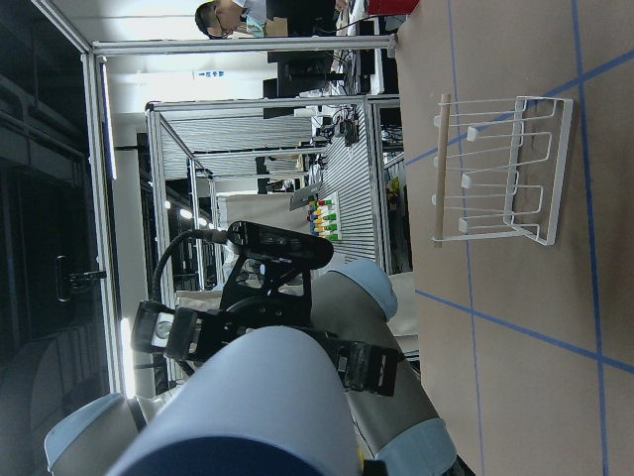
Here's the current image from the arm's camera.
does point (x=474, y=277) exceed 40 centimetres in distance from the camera yes
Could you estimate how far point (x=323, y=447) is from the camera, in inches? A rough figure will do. Estimated at 5 inches.
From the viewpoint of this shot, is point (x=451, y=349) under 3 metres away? yes
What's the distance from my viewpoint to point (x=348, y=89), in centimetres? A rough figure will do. About 237 centimetres from the camera.
